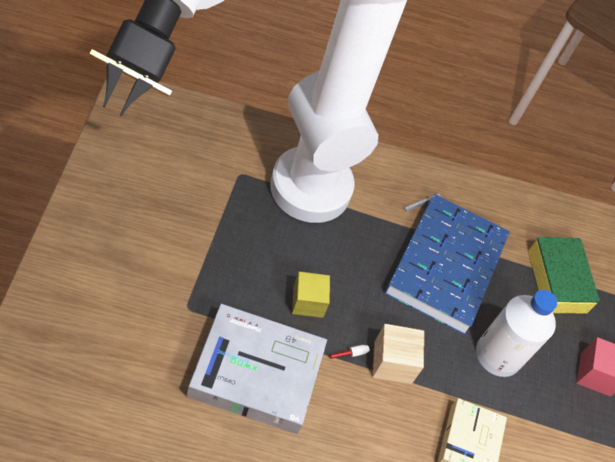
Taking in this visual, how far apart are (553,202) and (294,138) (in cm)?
43.0

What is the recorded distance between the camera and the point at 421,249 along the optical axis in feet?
4.024

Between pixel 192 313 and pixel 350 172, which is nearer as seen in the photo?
pixel 192 313

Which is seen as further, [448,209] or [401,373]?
[448,209]

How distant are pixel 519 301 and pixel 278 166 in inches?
15.79

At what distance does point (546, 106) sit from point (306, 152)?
1832 millimetres

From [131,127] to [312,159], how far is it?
1.062ft

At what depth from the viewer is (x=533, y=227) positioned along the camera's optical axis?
4.341 feet

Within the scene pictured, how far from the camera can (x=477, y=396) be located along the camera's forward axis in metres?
1.142

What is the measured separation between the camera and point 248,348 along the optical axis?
108.0cm

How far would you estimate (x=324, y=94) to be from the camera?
107.2 centimetres

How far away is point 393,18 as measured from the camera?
3.154 feet

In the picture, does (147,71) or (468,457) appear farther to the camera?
(468,457)

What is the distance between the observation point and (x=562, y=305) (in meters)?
1.219

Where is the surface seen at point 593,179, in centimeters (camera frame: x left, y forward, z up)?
(-89.8, 264.8, 16.1)

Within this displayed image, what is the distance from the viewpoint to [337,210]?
1240 millimetres

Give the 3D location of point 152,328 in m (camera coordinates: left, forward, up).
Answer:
(0.204, 1.108, -0.128)
